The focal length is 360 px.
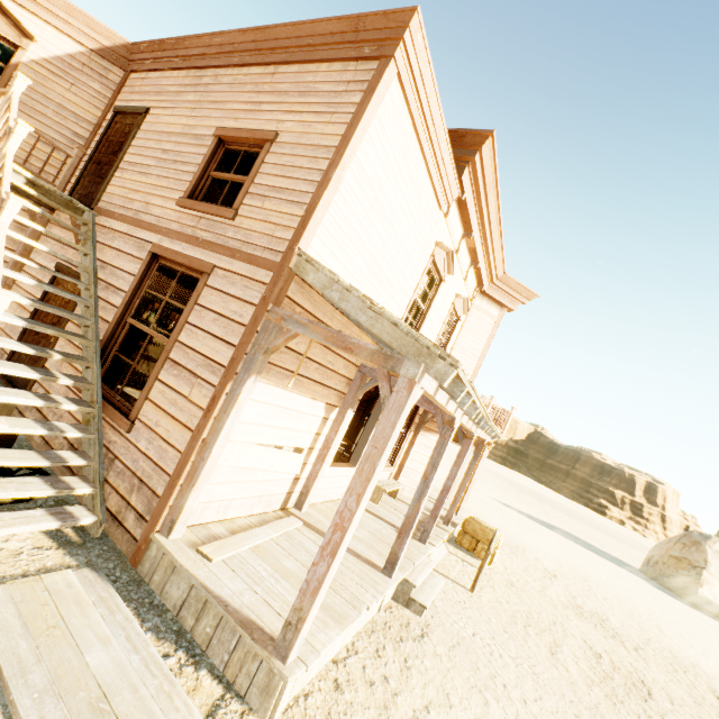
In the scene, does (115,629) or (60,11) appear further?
(60,11)

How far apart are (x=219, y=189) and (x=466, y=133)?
797cm

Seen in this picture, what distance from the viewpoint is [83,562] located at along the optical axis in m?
3.67

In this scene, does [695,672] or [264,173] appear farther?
[695,672]

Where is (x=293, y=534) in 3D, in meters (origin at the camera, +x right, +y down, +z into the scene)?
(-0.98, 2.59, 5.34)

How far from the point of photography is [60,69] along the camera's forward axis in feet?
23.1

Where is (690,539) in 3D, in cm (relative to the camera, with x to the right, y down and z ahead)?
(1967, 1072, 2138)

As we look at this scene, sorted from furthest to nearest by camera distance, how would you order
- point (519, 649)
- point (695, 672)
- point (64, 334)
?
point (695, 672) → point (519, 649) → point (64, 334)

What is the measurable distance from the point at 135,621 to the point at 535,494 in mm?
56973

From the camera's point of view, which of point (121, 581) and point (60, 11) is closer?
point (121, 581)

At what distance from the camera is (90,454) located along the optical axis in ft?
14.6

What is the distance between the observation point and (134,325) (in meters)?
5.41

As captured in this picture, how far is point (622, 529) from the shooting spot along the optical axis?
68.2m

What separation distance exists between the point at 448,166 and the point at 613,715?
9.08m

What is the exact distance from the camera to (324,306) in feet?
16.5

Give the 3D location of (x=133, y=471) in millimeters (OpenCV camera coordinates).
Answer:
(-2718, 1342, 4316)

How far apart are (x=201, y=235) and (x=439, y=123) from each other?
3.97 meters

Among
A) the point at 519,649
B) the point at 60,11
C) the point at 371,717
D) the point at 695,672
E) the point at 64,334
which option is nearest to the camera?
the point at 371,717

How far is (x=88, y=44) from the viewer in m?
7.09

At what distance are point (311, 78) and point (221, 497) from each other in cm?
576

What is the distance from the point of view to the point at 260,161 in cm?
486

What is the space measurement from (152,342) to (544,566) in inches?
567

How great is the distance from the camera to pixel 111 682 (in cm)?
267
